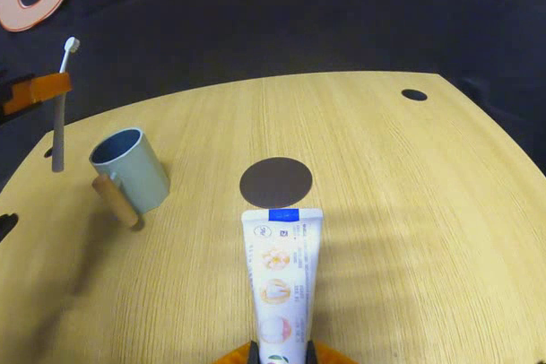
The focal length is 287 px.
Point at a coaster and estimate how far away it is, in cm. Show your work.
Pixel: (275, 182)
Edges: (239, 182), (312, 182)
Span in pixels = 312 − 239 = 73 px
Real span ≈ 9.3 cm
Distance = focal length × real span / span in pixels = 287 × 9.3 / 73 = 36.6 cm
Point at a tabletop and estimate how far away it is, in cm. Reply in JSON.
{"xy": [464, 249], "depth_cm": 26.2}
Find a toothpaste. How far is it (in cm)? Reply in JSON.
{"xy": [280, 285], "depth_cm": 12.1}
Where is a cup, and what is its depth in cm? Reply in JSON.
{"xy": [130, 169], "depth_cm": 30.3}
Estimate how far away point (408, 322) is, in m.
0.225
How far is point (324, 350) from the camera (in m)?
0.132
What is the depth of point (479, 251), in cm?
25.8
